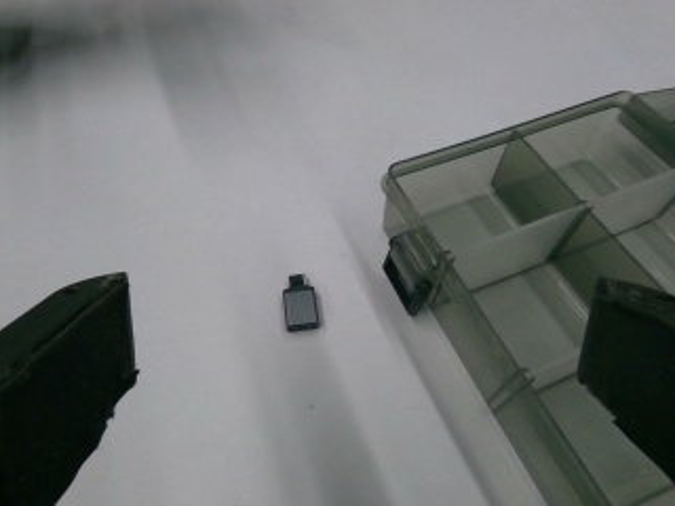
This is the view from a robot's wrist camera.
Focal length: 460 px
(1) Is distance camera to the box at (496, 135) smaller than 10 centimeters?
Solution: No
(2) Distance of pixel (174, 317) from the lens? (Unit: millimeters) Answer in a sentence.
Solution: The estimated depth of pixel (174, 317) from the camera is 204 millimeters.
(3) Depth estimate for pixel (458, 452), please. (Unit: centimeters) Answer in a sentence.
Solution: The z-distance from the camera to pixel (458, 452) is 17.5 centimeters.
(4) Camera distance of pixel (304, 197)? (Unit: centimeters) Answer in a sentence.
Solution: The camera sees pixel (304, 197) at a depth of 24.3 centimeters.
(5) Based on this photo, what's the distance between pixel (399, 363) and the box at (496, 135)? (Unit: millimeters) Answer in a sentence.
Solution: The estimated distance from the box at (496, 135) to pixel (399, 363) is 110 millimeters.
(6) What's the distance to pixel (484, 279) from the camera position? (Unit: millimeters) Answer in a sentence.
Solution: The camera is separated from pixel (484, 279) by 203 millimeters.
